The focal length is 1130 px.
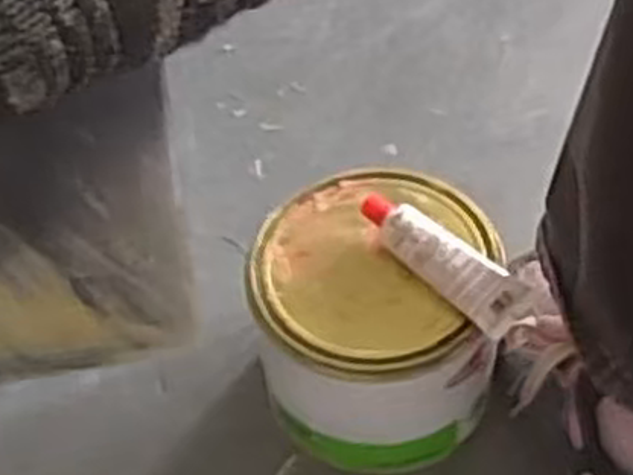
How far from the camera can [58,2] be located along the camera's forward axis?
0.18 metres

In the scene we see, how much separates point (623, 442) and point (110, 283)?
0.49m

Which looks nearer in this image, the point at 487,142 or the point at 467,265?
the point at 467,265

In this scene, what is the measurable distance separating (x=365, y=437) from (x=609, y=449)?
0.16 metres

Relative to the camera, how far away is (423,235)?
2.308 feet

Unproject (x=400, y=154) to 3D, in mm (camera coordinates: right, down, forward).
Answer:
(72, -70, 957)

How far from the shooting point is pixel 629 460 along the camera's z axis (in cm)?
66.2

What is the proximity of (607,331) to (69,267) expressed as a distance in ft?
1.45

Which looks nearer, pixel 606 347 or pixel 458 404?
pixel 606 347

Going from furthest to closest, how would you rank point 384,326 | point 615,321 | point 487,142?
point 487,142 → point 384,326 → point 615,321

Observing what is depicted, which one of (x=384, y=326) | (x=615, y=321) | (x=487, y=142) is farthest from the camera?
(x=487, y=142)

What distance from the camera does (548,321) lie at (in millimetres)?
730

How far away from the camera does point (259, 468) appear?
77.3cm

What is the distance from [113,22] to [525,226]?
78.0 centimetres

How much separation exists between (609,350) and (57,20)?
0.50 m

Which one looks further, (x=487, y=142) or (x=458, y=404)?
(x=487, y=142)

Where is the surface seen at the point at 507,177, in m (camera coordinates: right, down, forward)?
(0.162, -0.051, 0.951)

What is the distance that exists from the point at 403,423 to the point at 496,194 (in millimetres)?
289

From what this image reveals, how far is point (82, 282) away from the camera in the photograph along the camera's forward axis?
24.5 centimetres

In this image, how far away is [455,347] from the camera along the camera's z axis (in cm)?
68.0

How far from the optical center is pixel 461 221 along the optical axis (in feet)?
2.40

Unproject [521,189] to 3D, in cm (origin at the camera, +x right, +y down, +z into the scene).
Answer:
(17.3, -4.1, 94.8)
